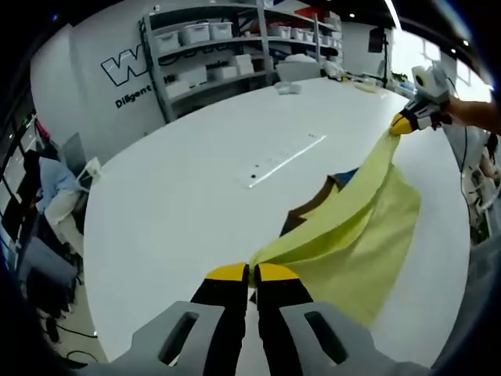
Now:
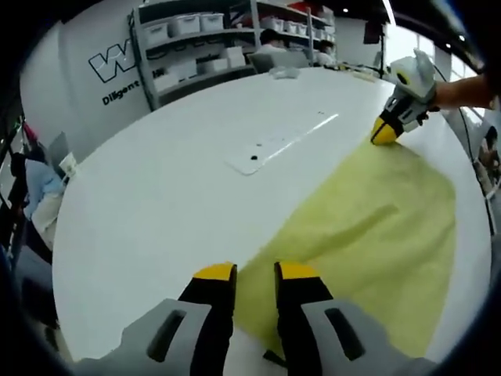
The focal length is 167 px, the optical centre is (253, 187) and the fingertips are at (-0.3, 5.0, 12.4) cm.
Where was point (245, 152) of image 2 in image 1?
[247, 171]
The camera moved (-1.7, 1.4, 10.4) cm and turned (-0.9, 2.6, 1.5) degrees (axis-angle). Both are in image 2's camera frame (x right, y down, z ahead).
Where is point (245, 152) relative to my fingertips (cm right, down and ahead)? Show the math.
Match in image 1: (247, 171)
Lens distortion: small
Without the rotation = (247, 171) rotated by (0.9, -2.6, -1.5) degrees = (239, 169)
Parallax in y = 169 - 152 = 17 px
Pixels from centre = 169 - 187 = -18 px
Depth = (focal length * move down - pixels from centre * move ahead) / parallax = (167 * 1.4 - (-18) * 10.4) / 17 = (233.8 - (-187.2)) / 17 = 421 / 17 = 24.8 cm
Right of the camera = (x - centre x) * depth / focal length = (245 - 253) * 24.8 / 167 = -1.2 cm
Down from the camera = (y - centre y) * depth / focal length = (152 - 187) * 24.8 / 167 = -5.2 cm
Offset = (right, down, depth) - fingertips = (-1.2, -5.2, 24.8) - (-0.3, 5.0, 12.4) = (-0.9, -10.2, 12.4) cm
Would the fingertips close on that exact spot? no
